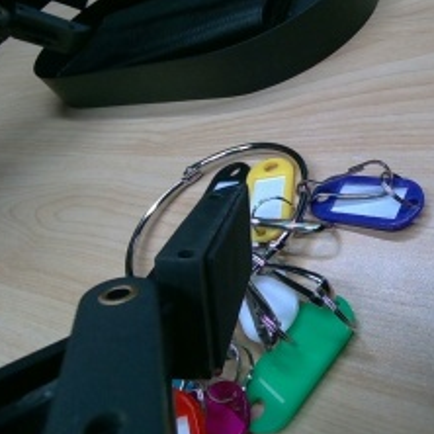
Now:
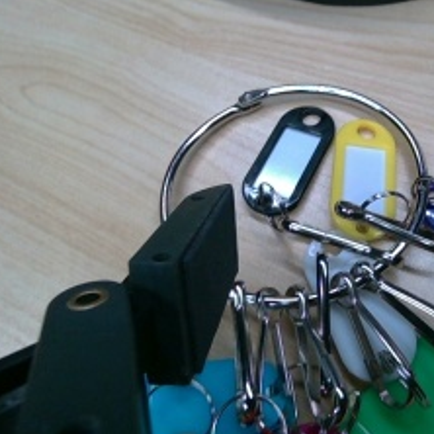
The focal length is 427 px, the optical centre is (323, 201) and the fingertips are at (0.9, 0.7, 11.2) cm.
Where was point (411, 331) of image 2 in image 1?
[296, 297]
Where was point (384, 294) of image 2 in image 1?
[274, 274]
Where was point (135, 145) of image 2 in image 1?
[120, 227]
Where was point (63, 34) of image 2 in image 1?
[82, 171]
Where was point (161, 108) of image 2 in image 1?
[139, 198]
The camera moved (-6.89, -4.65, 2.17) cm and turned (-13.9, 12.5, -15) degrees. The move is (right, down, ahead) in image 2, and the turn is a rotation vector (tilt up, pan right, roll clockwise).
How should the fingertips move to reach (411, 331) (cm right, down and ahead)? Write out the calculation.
In image 1: (296, 297)
Lens distortion: small
Without the rotation = (296, 297) rotated by (13.9, -12.5, 15) degrees = (191, 172)
Shift in x = 191 − 411 = -220 px
Pixels from centre = 191 − 323 = -132 px
Depth = (focal length × move right − pixels from centre × move ahead) ÷ shift = (427 × (-6.89) − (-132) × 2.17) ÷ (-220) = (-2942.03 − (-286.44)) ÷ (-220) = -2655.59 ÷ (-220) = 12.1 cm
Right of the camera = (x − centre x) × depth ÷ focal length = (411 − 323) × 12.1 ÷ 427 = 2.5 cm
Down from the camera = (y − centre y) × depth ÷ focal length = (331 − 201) × 12.1 ÷ 427 = 3.7 cm
Offset = (right, down, depth) − fingertips = (2.5, 3.7, 12.1) − (0.9, 0.7, 11.2) = (1.6, 3.0, 0.9) cm
Between the fingers? no
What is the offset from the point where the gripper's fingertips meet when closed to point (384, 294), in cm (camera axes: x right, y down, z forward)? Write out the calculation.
In image 1: (274, 274)
Lens distortion: small
Without the rotation = (274, 274) rotated by (13.9, -12.5, 15) degrees = (172, 143)
Shift in x = 172 − 384 = -212 px
Pixels from centre = 172 − 323 = -151 px
Depth = (focal length × move right − pixels from centre × move ahead) ÷ shift = (427 × (-6.89) − (-151) × 2.17) ÷ (-212) = (-2942.03 − (-327.67)) ÷ (-212) = -2614.36 ÷ (-212) = 12.3 cm
Right of the camera = (x − centre x) × depth ÷ focal length = (384 − 323) × 12.3 ÷ 427 = 1.8 cm
Down from the camera = (y − centre y) × depth ÷ focal length = (294 − 201) × 12.3 ÷ 427 = 2.7 cm
Offset = (right, down, depth) − fingertips = (1.8, 2.7, 12.3) − (0.9, 0.7, 11.2) = (0.9, 2.0, 1.1) cm
Between the fingers? no
